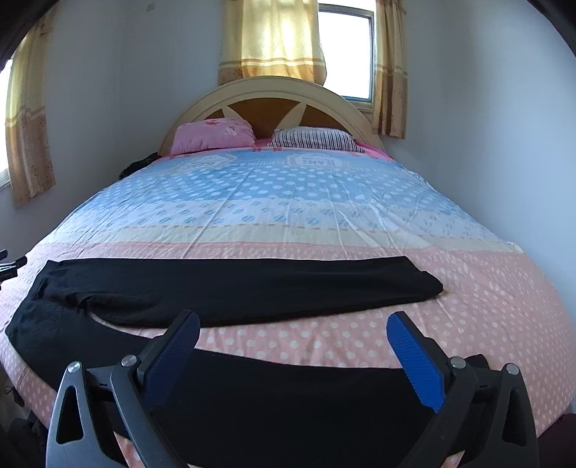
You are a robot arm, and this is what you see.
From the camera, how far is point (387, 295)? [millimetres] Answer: 291 mm
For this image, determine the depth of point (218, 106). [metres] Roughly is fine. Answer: 1.58 m
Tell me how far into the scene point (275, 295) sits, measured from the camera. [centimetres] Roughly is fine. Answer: 30 cm
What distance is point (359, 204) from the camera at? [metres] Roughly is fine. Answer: 0.61 m
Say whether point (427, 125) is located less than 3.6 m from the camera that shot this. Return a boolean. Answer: true
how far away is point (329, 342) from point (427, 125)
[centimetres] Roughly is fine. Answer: 211 cm
